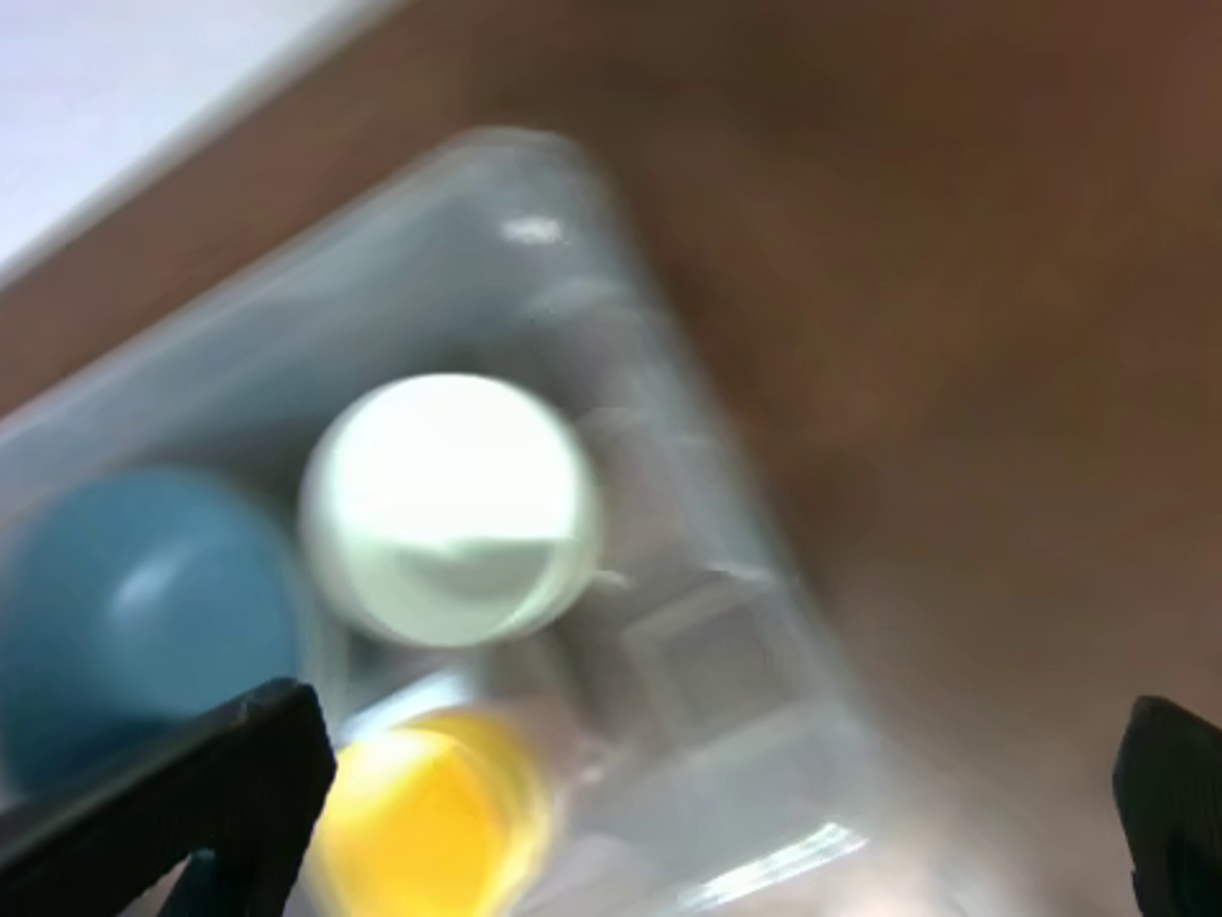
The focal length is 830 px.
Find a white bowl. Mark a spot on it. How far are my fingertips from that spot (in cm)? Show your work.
Where the fingertips would meet: pixel (708, 759), depth ≈ 9.5 cm
White bowl: pixel (449, 497), depth ≈ 39.1 cm
Ahead = object depth − fingertip depth = 39.1 − 9.5 = 29.6 cm
Right of the fingertips ≈ -12.3 cm
Down from the fingertips ≈ -1.5 cm
Straight-line distance = √(ahead² + right² + down²) = √(29.6² + (-12.3)² + (-1.5)²) = 32.1 cm
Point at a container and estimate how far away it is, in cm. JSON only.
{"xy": [472, 276], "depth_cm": 44.3}
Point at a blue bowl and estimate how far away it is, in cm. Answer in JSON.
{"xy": [148, 615], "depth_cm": 41.0}
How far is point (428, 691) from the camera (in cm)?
42.7
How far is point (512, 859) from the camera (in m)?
0.30
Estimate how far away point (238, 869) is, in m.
0.09
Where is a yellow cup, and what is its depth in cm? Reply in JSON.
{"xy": [439, 813], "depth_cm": 29.8}
